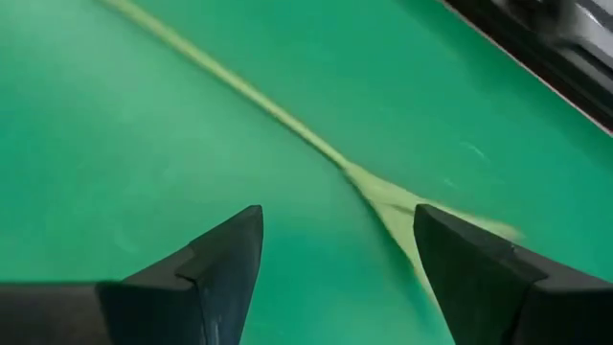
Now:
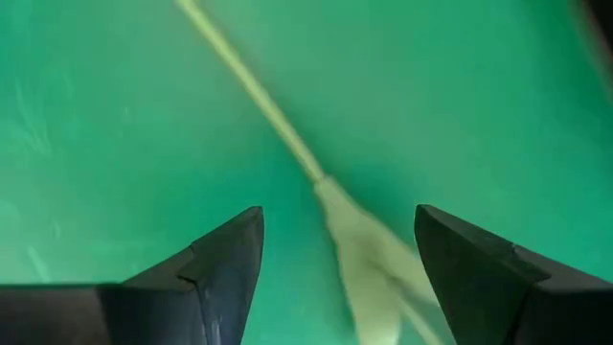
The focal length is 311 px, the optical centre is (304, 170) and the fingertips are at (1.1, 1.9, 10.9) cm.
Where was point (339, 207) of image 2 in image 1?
[368, 181]
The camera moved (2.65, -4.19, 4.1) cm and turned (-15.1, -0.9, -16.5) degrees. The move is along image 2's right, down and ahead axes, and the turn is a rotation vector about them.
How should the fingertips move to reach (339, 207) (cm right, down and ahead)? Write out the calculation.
In image 1: (368, 181)
Lens distortion: small
Without the rotation = (368, 181) rotated by (15.1, 0.9, 16.5) degrees = (380, 118)
Shift in y = 118 − 207 = -89 px
Pixels from centre = 118 − 170 = -52 px
Depth = (focal length × move down − pixels from centre × move ahead) / shift = (311 × (-4.19) − (-52) × 4.1) / (-89) = (-1303.09 − (-213.2)) / (-89) = -1089.89 / (-89) = 12.2 cm
Right of the camera = (x − centre x) × depth / focal length = (339 − 304) × 12.2 / 311 = 1.4 cm
Down from the camera = (y − centre y) × depth / focal length = (207 − 170) × 12.2 / 311 = 1.5 cm
Offset = (right, down, depth) − fingertips = (1.4, 1.5, 12.2) − (1.1, 1.9, 10.9) = (0.3, -0.4, 1.3) cm
Between the fingers? maybe
